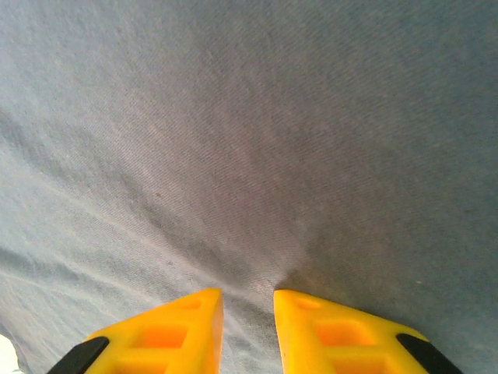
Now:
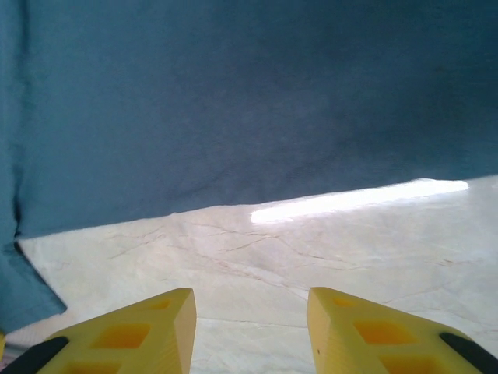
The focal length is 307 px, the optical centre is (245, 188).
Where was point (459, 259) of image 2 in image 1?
out of view
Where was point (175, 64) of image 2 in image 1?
out of view
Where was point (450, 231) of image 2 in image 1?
out of view
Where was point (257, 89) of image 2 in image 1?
out of view
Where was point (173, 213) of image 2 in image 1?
out of view
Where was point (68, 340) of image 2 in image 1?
on the gripper
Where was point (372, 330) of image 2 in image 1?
on the gripper
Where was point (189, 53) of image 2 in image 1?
out of view
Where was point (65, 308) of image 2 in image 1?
out of view
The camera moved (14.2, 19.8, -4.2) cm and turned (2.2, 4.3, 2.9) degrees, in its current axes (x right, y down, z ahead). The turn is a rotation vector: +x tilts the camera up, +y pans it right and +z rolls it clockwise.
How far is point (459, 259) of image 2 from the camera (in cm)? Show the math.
In image 1: out of view, so can't triangulate
Estimated depth ~ 12.8 cm
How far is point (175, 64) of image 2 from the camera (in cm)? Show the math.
In image 1: out of view, so can't triangulate
Estimated depth ~ 14.0 cm
